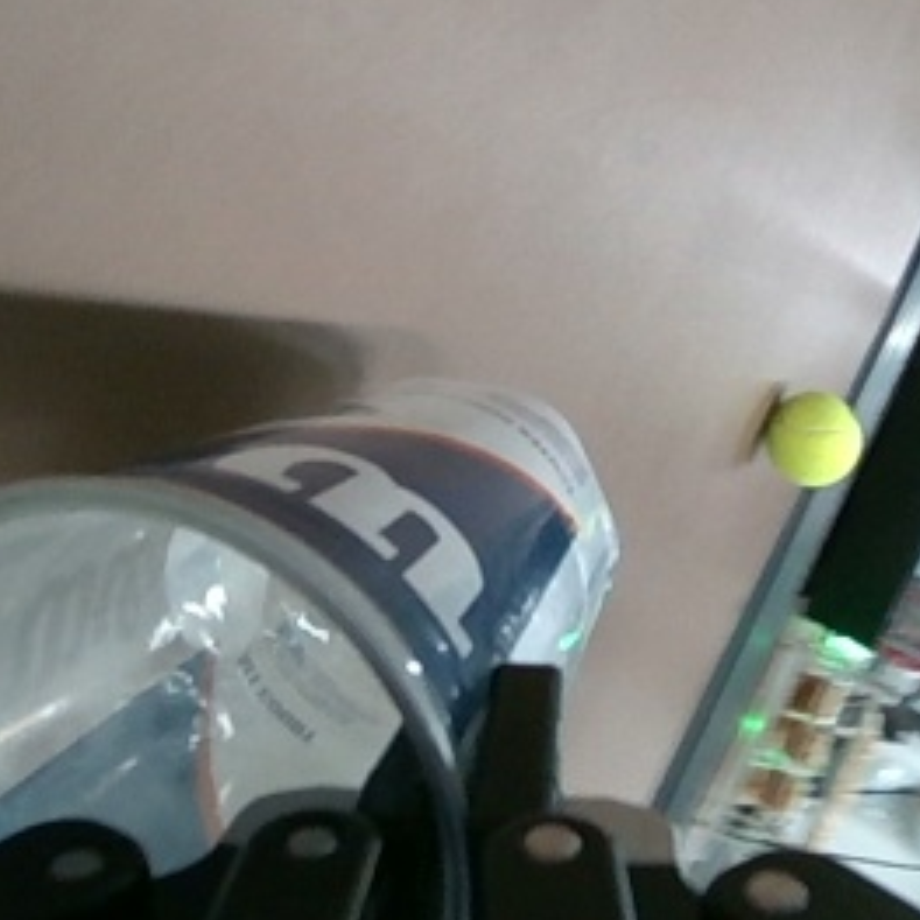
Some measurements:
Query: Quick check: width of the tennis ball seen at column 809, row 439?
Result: Roughly 7 cm
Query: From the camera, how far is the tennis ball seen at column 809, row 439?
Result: Roughly 101 cm
